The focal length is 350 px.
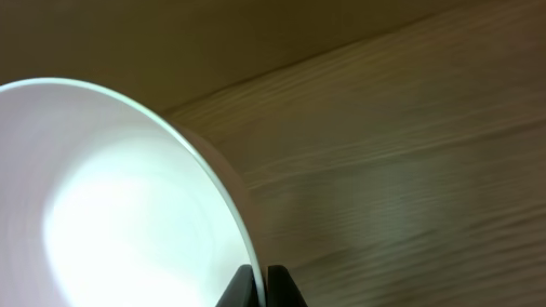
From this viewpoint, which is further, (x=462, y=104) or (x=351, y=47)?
(x=351, y=47)

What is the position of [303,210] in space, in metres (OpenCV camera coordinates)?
(0.036, 0.068, 0.422)

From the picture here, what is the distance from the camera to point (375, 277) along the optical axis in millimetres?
380

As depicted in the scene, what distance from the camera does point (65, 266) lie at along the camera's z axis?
155mm

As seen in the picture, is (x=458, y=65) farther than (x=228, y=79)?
No

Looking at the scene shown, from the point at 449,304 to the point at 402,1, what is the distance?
1.113 feet

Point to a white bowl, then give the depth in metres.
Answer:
(79, 236), 0.155 metres

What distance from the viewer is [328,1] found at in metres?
0.393

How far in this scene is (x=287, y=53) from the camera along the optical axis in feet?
1.505

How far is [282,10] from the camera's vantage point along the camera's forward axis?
38.8cm

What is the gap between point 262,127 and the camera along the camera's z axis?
469 mm

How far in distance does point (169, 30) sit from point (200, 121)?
15.5 cm

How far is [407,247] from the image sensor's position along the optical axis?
1.246 ft

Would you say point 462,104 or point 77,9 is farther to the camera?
point 462,104

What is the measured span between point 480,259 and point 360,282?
12.1cm

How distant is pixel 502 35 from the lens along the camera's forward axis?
413 mm

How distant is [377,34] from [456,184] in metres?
0.210

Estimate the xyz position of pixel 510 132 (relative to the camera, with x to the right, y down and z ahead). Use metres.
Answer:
(0.254, -0.022, 0.382)
